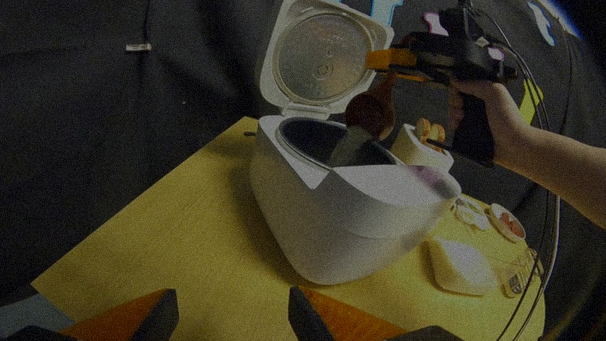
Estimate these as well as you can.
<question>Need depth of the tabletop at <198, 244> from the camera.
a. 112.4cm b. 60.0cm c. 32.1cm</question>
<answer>c.</answer>
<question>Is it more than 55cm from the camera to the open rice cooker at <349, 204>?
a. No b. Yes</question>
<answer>a.</answer>
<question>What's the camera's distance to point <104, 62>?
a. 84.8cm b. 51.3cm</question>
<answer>b.</answer>
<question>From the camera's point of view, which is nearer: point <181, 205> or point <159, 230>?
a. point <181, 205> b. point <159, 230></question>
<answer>b.</answer>
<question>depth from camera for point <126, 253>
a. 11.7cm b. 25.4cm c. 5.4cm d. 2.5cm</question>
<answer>b.</answer>
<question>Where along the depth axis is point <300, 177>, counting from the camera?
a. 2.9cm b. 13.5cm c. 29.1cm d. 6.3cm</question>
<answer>c.</answer>
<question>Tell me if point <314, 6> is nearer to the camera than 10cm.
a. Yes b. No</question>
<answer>b.</answer>
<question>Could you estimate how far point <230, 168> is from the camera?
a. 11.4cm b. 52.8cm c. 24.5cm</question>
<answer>b.</answer>
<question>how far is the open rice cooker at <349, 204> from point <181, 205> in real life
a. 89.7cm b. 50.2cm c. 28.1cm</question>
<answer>c.</answer>
